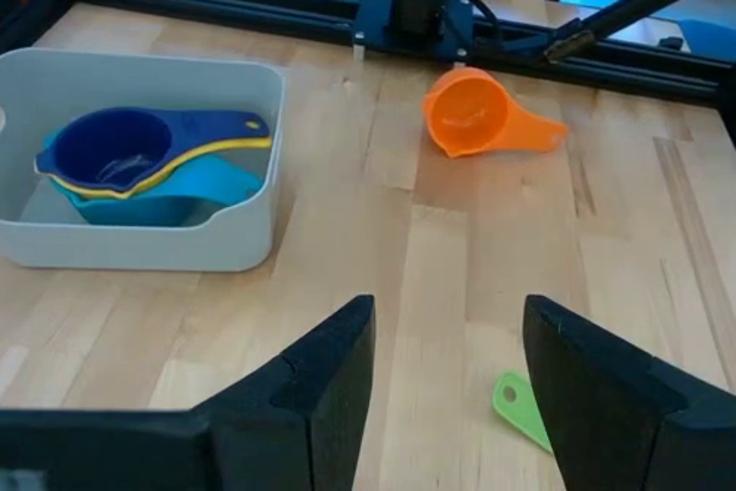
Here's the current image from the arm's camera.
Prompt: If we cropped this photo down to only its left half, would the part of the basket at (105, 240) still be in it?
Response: yes

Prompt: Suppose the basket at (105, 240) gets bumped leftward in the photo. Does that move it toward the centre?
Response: no

